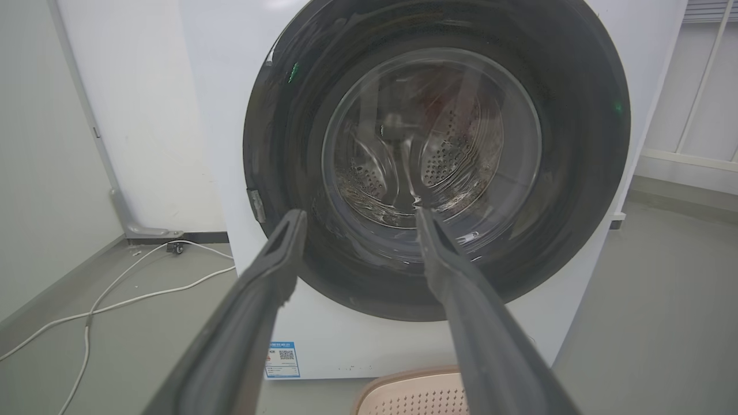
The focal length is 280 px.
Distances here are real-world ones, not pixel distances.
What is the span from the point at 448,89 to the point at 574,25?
150mm

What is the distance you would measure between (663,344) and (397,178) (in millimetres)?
816

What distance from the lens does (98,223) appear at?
96.1cm

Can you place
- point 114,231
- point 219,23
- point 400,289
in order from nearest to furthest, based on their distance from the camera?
point 219,23 < point 400,289 < point 114,231

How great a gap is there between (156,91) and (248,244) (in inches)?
30.69

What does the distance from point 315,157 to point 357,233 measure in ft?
0.469

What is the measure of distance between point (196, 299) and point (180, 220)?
384 mm

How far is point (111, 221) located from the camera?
1.010 meters

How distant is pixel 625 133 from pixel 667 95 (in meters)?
1.512

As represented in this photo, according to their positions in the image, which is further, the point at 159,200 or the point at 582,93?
the point at 159,200

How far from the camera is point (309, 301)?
49.6 centimetres

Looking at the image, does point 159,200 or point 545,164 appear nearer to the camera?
point 545,164

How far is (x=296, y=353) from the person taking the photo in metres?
0.552

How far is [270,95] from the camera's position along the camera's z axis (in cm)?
33.2

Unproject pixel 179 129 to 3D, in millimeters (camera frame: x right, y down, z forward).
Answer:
(-629, -236, 944)

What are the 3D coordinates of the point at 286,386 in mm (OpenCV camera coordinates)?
(-173, 401, 606)

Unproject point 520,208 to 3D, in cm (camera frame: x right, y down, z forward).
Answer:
(23.1, 1.3, 42.5)

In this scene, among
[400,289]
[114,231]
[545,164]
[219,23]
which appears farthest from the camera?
[114,231]

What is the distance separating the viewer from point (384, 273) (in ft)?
1.470

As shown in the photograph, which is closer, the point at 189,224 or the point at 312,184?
the point at 312,184

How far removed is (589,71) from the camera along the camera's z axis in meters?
0.315

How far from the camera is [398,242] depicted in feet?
1.579

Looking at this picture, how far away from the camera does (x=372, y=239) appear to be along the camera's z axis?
469 mm
